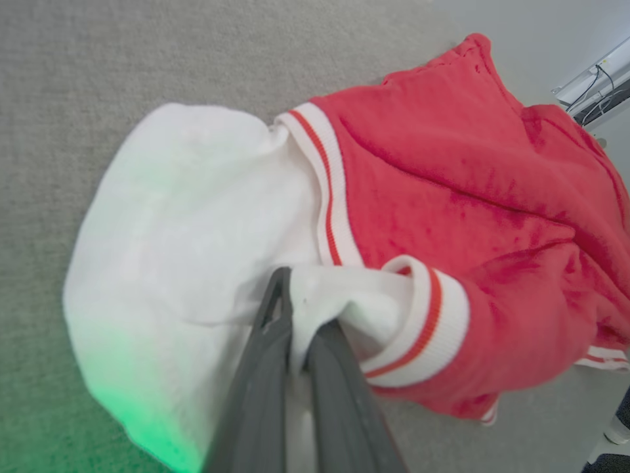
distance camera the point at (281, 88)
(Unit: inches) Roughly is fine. 6in
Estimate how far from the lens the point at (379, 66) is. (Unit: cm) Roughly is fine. 20cm
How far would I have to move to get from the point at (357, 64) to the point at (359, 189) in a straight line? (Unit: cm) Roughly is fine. 10cm
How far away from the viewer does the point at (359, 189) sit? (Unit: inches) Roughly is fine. 5in
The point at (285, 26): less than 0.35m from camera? yes
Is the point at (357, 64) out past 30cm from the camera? no
